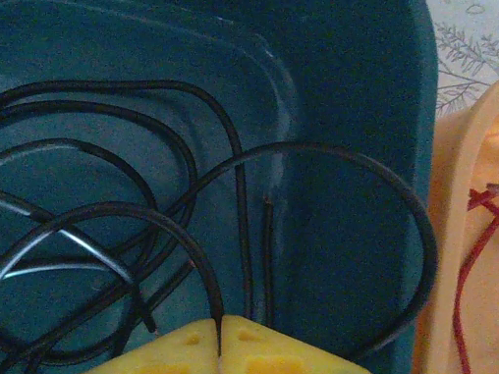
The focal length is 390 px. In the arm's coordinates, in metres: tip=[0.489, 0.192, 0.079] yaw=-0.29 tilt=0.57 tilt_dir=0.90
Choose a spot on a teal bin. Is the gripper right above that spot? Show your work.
Teal bin: at (358, 75)
Going straight down, the gripper lands at: (183, 297)
Offset right in the picture ~ 0.051 m
Offset up in the picture ~ 0.075 m
Picture right, in the arm's axes = (cos(yaw), sin(yaw)) = (cos(-0.29), sin(-0.29)) = (0.958, -0.286)
Picture up, in the arm's axes = (-sin(yaw), cos(yaw)) = (0.286, 0.958)
Move = offset right * picture right + offset up * picture up = 0.051 * (0.958, -0.286) + 0.075 * (0.286, 0.958) = (0.070, 0.057) m
New position = tip + move = (0.489, 0.192) + (0.070, 0.057) = (0.559, 0.249) m
Distance to move = sqrt(0.070**2 + 0.057**2) = 0.090 m
Lined up (within 0.02 m)? 0.090 >= 0.02, so no
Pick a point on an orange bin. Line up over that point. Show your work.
Orange bin: at (455, 183)
Going straight down, the gripper lands at: (183, 297)
Offset right in the picture ~ 0.066 m
Offset up in the picture ~ 0.037 m
Picture right, in the arm's axes = (cos(yaw), sin(yaw)) = (cos(-0.29), sin(-0.29)) = (0.958, -0.286)
Picture up, in the arm's axes = (-sin(yaw), cos(yaw)) = (0.286, 0.958)
Move = offset right * picture right + offset up * picture up = 0.066 * (0.958, -0.286) + 0.037 * (0.286, 0.958) = (0.074, 0.017) m
New position = tip + move = (0.489, 0.192) + (0.074, 0.017) = (0.563, 0.209) m
Distance to move = sqrt(0.074**2 + 0.017**2) = 0.076 m
Lined up before the move (within 0.02 m)? 0.076 >= 0.02, so no
